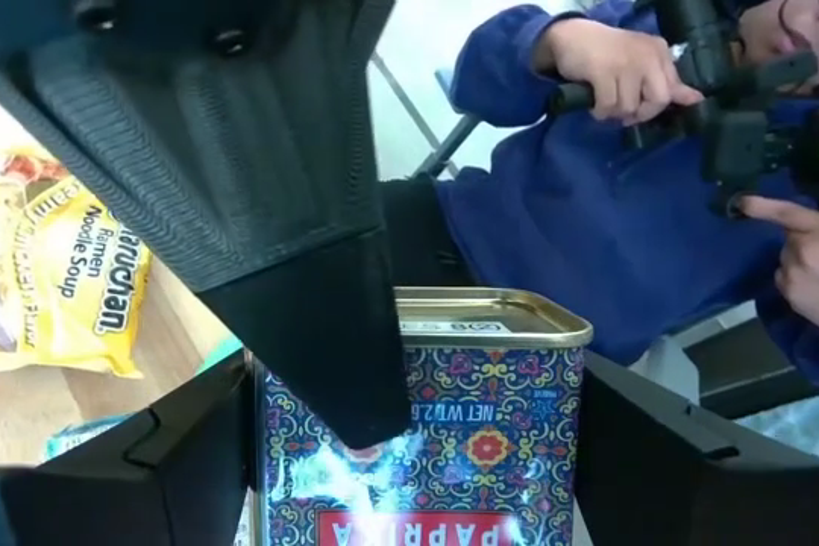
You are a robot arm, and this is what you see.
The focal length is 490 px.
how far r the fingers from the patterned paprika tin @ (463, 484)
Measure in centimetres. Number only.

3.2

